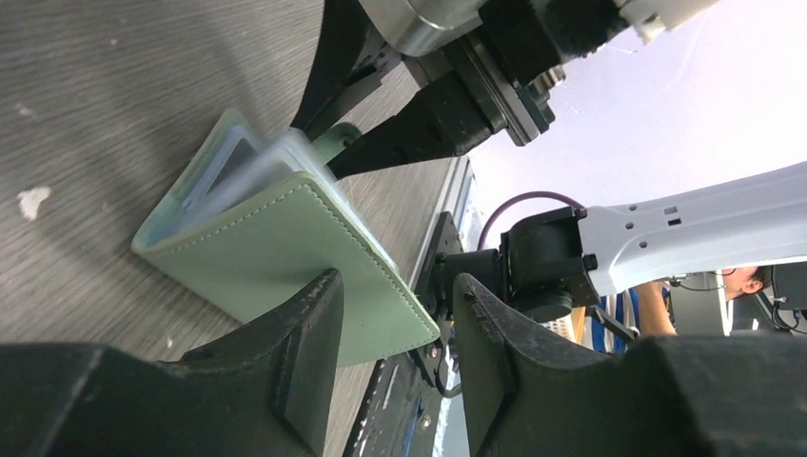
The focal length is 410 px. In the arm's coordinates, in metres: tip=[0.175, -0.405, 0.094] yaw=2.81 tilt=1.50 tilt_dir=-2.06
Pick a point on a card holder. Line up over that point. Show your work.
Card holder: at (285, 238)
Spot straight below the gripper: (380, 283)
Offset right in the picture ≈ -0.034 m
Offset up in the picture ≈ 0.006 m
Picture right, in the arm's axes = (cos(yaw), sin(yaw)) = (cos(2.81), sin(2.81)) = (-0.946, 0.326)
Picture up, in the arm's axes = (-sin(yaw), cos(yaw)) = (-0.326, -0.946)
Move = offset right × picture right + offset up × picture up = -0.034 × (-0.946, 0.326) + 0.006 × (-0.326, -0.946) = (0.030, -0.017) m
Target = tip + move = (0.175, -0.405) + (0.030, -0.017) = (0.205, -0.422) m
Length of the move = √(0.030² + (-0.017)²) = 0.034 m
Lined up before the move (within 0.02 m)? 0.034 ≥ 0.02, so no
